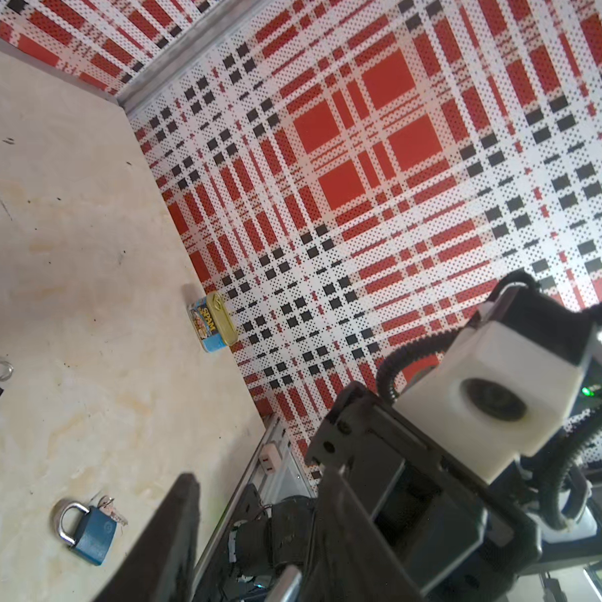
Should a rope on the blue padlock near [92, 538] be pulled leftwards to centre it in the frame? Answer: no
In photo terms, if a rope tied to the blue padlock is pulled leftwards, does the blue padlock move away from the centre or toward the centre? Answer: away from the centre
